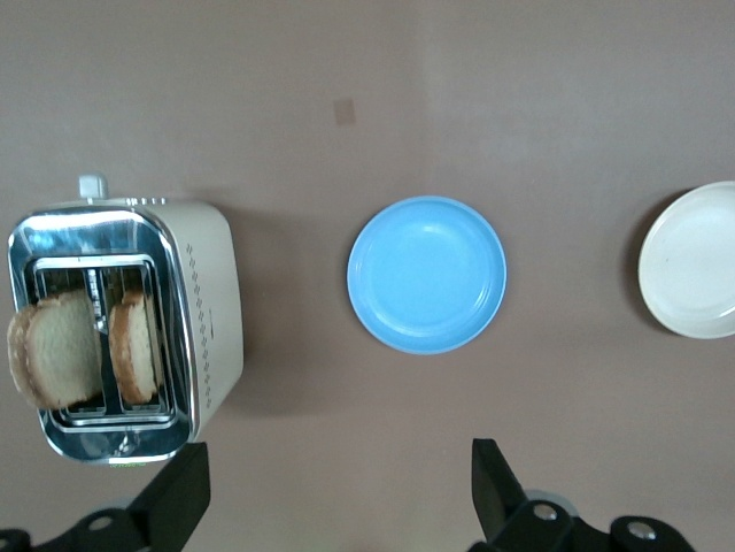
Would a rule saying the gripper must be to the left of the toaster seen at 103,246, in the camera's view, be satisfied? no
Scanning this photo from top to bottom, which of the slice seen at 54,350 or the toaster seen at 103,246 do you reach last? the slice
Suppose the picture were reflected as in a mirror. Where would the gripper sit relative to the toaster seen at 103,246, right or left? left
